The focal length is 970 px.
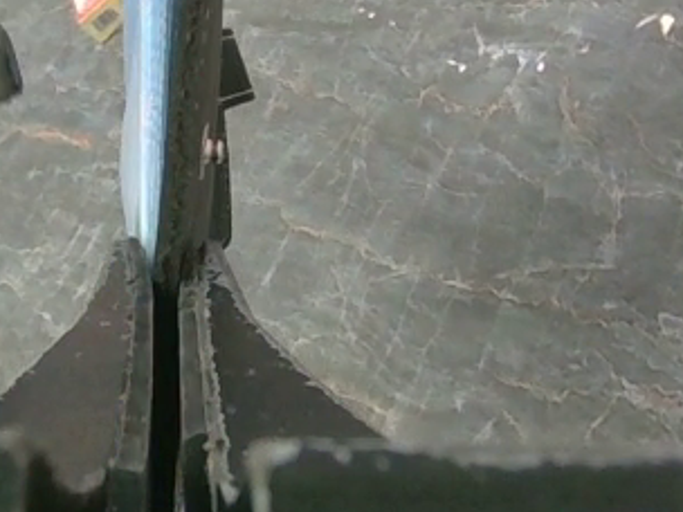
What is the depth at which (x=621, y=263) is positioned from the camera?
0.994 ft

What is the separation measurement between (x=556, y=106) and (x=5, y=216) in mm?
293

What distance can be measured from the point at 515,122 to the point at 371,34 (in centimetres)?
8.8

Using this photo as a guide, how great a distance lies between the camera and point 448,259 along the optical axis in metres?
0.34

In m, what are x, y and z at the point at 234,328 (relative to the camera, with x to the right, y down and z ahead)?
(-0.012, 0.008, 0.108)

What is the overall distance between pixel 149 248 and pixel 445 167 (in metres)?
0.24

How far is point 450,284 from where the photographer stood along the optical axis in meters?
0.33

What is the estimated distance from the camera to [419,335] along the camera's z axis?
1.073 ft

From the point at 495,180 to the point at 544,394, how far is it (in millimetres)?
78

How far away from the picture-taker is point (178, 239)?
0.407 feet

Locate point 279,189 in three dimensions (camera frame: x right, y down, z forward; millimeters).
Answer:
(-26, -27, 392)

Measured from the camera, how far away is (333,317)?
0.35 metres

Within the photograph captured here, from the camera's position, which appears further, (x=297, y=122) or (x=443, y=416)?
(x=297, y=122)

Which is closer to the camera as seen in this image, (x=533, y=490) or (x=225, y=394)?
(x=533, y=490)

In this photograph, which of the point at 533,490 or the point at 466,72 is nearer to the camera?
the point at 533,490

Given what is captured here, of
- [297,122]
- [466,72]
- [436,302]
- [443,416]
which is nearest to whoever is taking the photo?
[443,416]

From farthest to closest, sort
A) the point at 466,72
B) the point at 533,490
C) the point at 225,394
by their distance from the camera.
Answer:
1. the point at 466,72
2. the point at 225,394
3. the point at 533,490

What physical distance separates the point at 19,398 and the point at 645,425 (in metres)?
0.22

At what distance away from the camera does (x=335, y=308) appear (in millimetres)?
350

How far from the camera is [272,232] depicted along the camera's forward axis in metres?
0.38

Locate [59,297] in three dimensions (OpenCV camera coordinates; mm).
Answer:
(-129, 19, 435)

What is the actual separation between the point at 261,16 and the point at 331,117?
0.09 meters

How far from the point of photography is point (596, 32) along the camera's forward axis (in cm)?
34.6
